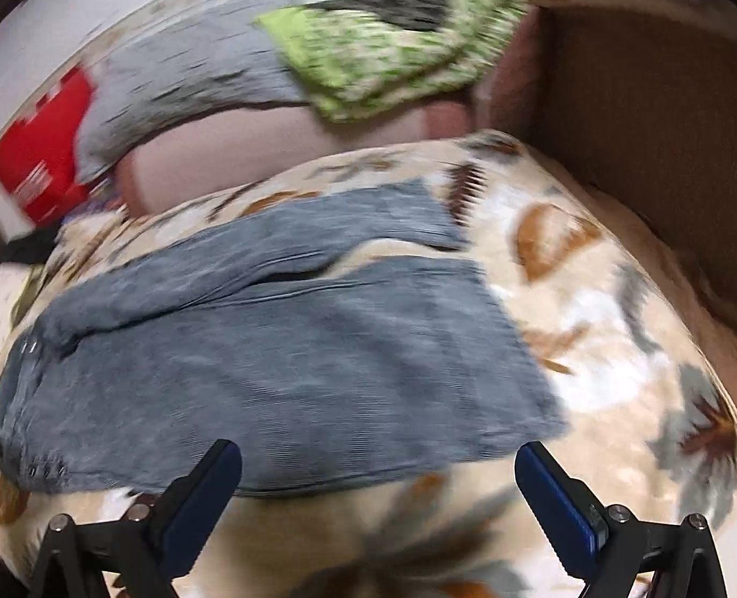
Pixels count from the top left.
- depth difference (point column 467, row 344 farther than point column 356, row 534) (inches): 2.9
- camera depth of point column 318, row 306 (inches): 10.4
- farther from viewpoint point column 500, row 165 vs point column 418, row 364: point column 500, row 165
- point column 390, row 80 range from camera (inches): 19.0
